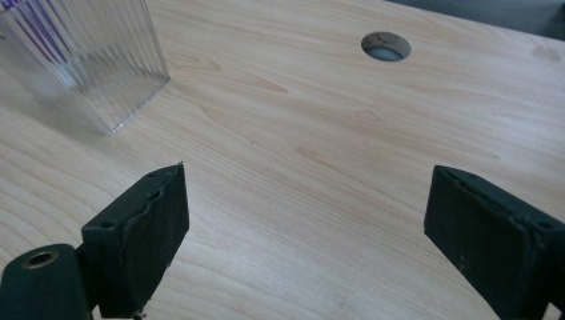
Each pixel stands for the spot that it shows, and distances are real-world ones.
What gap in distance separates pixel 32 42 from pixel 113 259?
16.5cm

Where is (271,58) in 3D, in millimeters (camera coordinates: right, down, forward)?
(-11, -101, 287)

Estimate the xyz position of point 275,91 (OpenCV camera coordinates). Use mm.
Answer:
(-6, -61, 261)

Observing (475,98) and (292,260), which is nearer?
(292,260)

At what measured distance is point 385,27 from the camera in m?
0.314

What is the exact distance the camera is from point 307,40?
11.87 inches

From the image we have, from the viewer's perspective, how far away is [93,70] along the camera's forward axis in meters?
0.197

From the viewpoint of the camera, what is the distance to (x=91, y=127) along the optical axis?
23.5 cm

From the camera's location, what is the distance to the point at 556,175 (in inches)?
8.35

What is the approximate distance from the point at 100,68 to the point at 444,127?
0.870 feet

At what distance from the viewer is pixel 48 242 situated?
18.7cm

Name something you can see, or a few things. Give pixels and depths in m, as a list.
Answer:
- ribbed box (80, 60): 0.186 m

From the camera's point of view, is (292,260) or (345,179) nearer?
(292,260)

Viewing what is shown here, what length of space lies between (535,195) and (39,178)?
360mm

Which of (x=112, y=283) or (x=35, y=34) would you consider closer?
(x=112, y=283)

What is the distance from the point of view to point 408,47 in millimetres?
297

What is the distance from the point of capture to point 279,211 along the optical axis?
0.198 meters

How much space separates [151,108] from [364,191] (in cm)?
19.0
